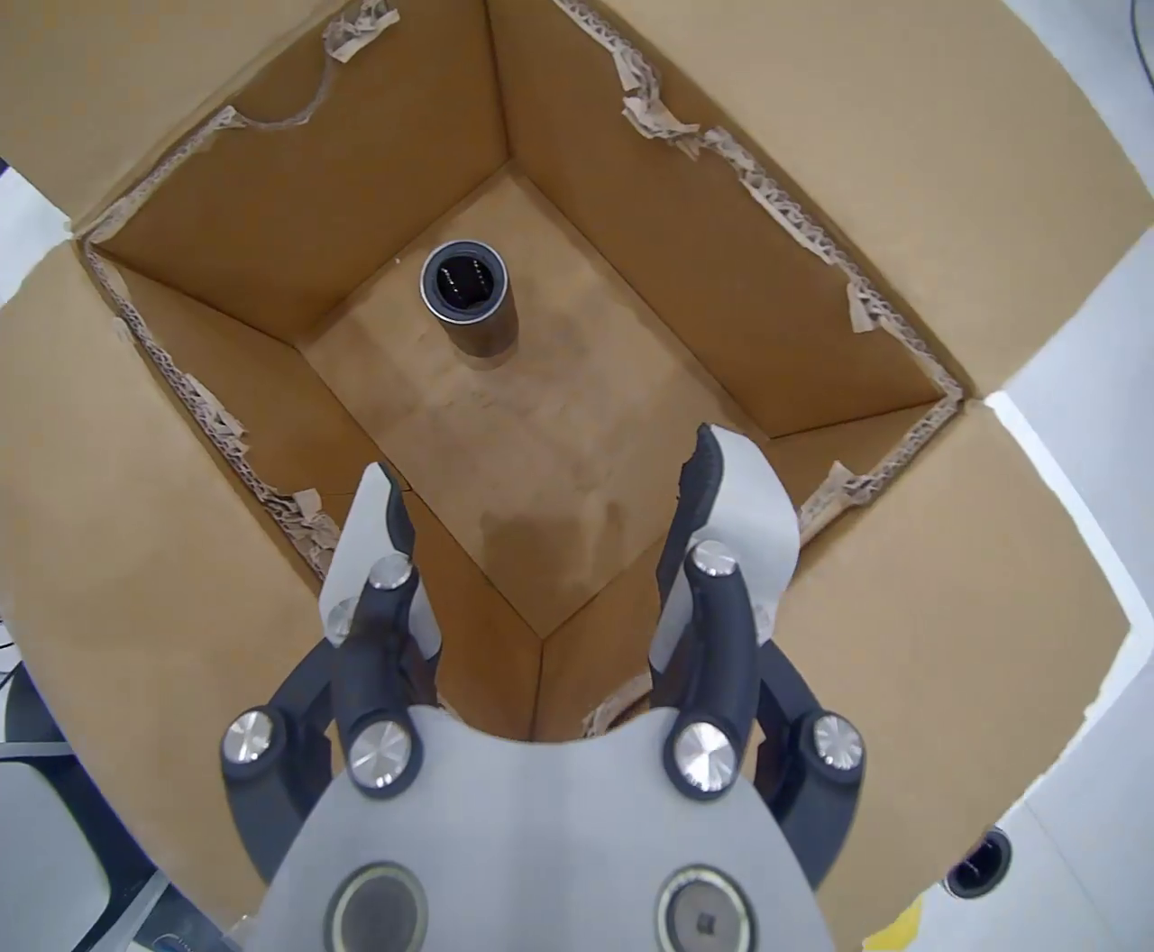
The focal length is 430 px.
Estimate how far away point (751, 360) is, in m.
0.254
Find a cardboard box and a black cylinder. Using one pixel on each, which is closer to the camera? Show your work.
Cardboard box: at (803, 226), depth ≈ 16.1 cm
Black cylinder: at (466, 292), depth ≈ 27.3 cm
Compare the depths: 16.1 < 27.3
Answer: cardboard box
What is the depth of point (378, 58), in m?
0.194
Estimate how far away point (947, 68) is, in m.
0.143
